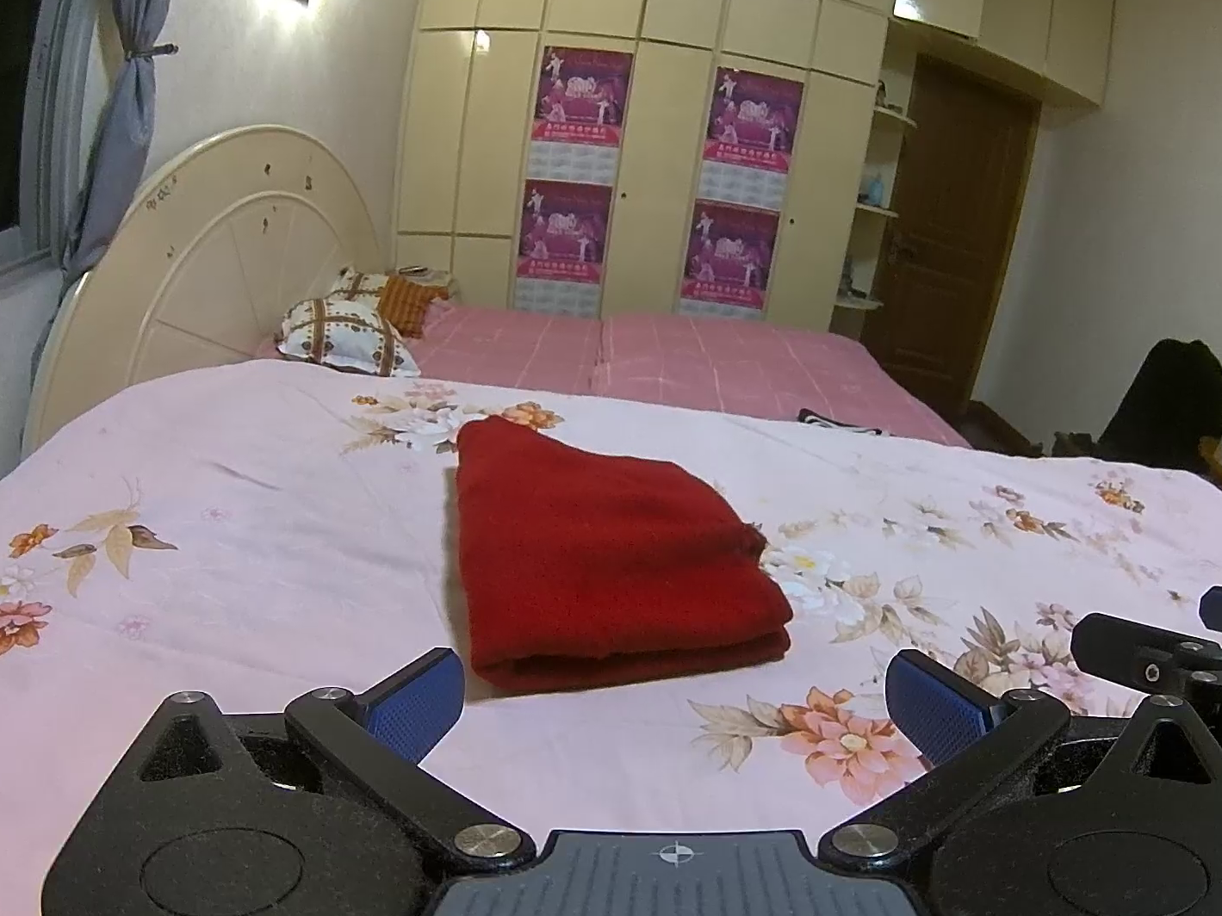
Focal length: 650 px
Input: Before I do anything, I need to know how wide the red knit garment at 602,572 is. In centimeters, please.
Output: Just about 21.7 centimeters.
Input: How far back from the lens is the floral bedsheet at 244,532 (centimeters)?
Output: It's 44.4 centimeters away.
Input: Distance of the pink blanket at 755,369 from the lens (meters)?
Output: Maybe 1.818 meters.
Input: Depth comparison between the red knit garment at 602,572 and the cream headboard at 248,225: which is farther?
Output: The cream headboard is further away.
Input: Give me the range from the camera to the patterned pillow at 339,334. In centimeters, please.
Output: Depth: 141.5 centimeters.
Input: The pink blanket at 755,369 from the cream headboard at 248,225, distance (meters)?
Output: About 1.500 meters apart.
